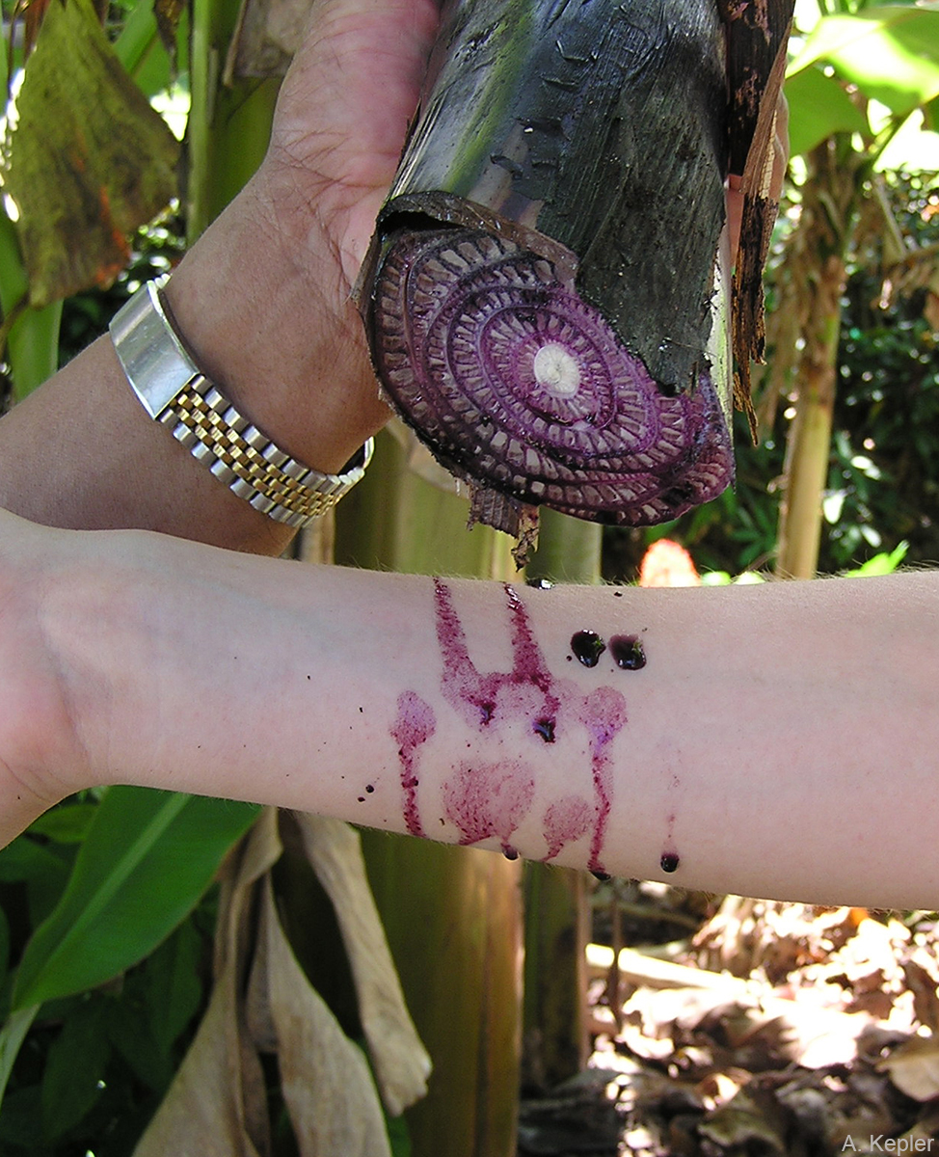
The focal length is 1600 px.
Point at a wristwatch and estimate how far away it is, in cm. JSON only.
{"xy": [219, 417], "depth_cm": 35.0}
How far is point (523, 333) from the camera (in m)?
0.274
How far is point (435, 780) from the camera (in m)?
0.280
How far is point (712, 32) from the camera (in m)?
0.279
